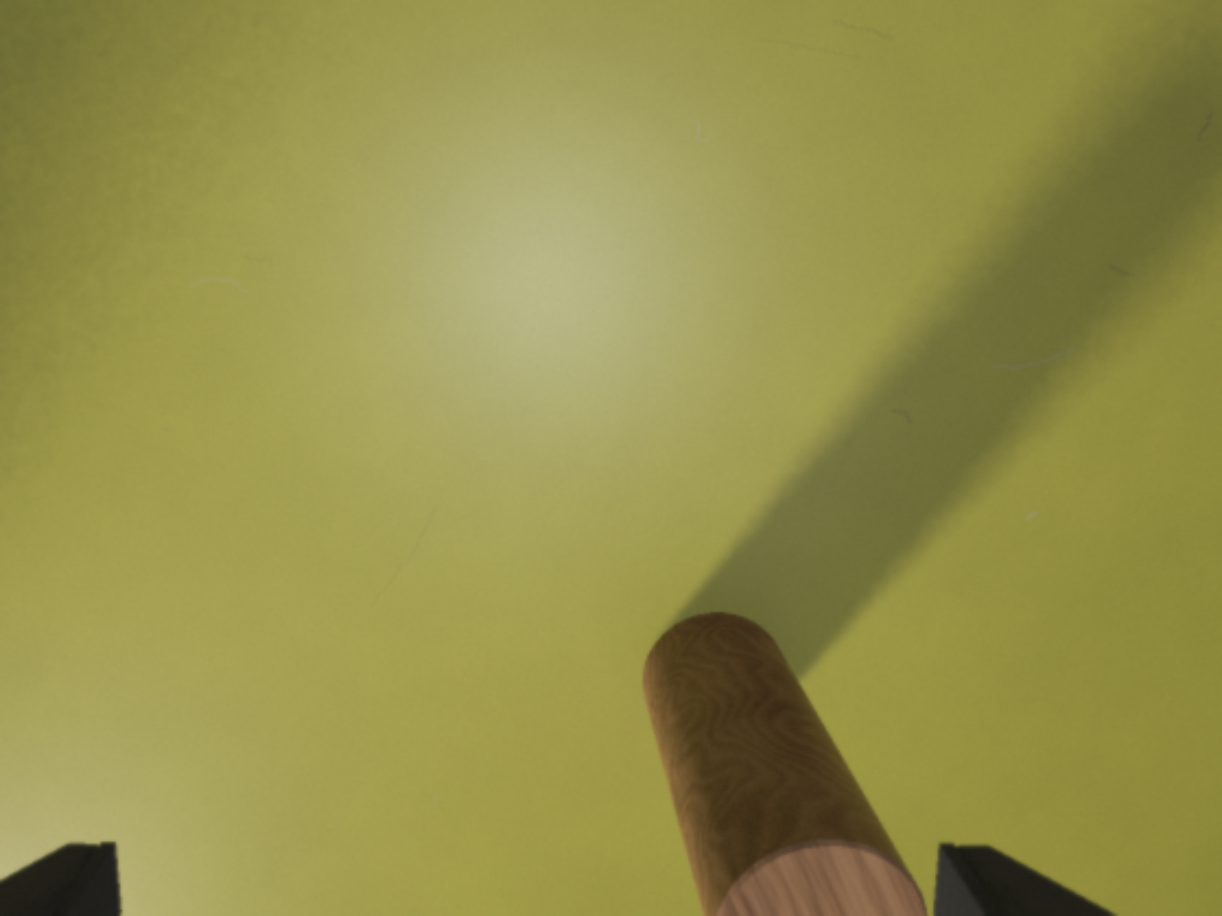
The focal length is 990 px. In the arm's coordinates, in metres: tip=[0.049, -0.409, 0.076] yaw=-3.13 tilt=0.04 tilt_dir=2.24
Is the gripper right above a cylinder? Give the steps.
Cylinder: at (764, 783)
Spot straight below the gripper: (514, 543)
Gap right in the image ≈ 0.042 m
Gap up in the image ≈ -0.018 m
Image right, in the arm's axes = (cos(yaw), sin(yaw)) = (cos(-3.13), sin(-3.13)) = (-1.000, -0.012)
Image up, in the arm's axes = (-sin(yaw), cos(yaw)) = (0.012, -1.000)
Move = gap right × image right + gap up × image up = 0.042 × (-1.000, -0.012) + (-0.018) × (0.012, -1.000) = (-0.042, 0.017) m
New position = tip + move = (0.049, -0.409) + (-0.042, 0.017) = (0.007, -0.392) m
Length of the move = √((-0.042)² + 0.017²) = 0.045 m
Lined up (within 0.02 m)? 0.045 ≥ 0.02, so no
